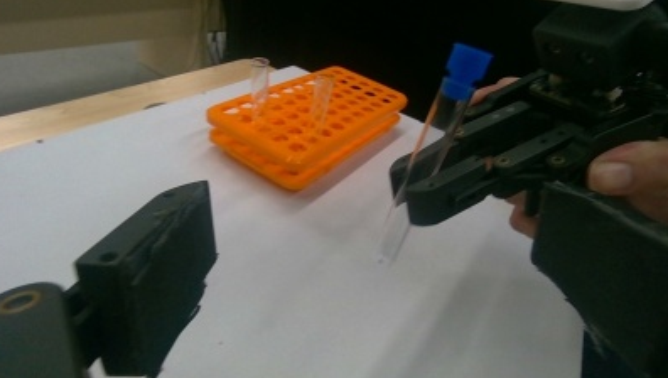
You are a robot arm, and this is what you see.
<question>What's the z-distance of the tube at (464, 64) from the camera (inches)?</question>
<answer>~5.9 inches</answer>
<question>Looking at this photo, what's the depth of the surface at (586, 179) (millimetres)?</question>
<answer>~167 millimetres</answer>
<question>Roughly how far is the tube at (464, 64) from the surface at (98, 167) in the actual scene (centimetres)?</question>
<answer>~33.6 centimetres</answer>
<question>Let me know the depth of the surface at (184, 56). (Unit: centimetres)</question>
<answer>~181.8 centimetres</answer>
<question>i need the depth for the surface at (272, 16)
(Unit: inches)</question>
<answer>~53.9 inches</answer>
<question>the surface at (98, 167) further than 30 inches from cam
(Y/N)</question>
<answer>N</answer>
